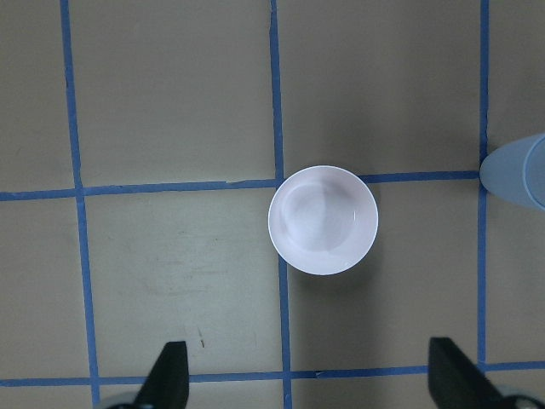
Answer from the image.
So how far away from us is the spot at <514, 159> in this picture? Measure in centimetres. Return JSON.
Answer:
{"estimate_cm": 38.0}
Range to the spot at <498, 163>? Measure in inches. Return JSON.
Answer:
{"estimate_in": 16.3}
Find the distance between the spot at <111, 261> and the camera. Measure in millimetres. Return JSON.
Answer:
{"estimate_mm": 479}
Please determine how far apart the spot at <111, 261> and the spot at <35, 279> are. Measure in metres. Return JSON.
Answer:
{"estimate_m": 0.097}
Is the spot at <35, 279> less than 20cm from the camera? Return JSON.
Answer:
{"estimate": false}
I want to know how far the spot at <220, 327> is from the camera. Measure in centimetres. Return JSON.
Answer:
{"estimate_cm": 48.4}
